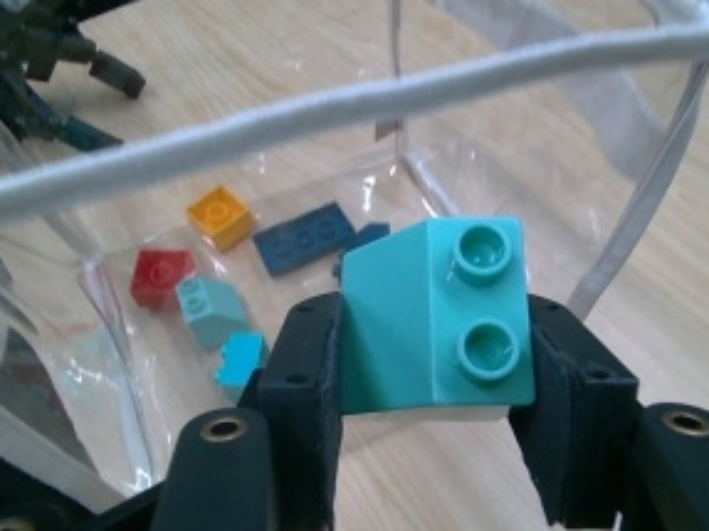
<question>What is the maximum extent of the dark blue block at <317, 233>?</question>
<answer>60 millimeters</answer>
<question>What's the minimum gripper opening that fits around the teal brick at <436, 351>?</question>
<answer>33 millimeters</answer>
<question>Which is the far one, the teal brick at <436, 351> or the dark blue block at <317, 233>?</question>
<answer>The dark blue block</answer>
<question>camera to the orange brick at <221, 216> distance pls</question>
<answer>357 millimeters</answer>
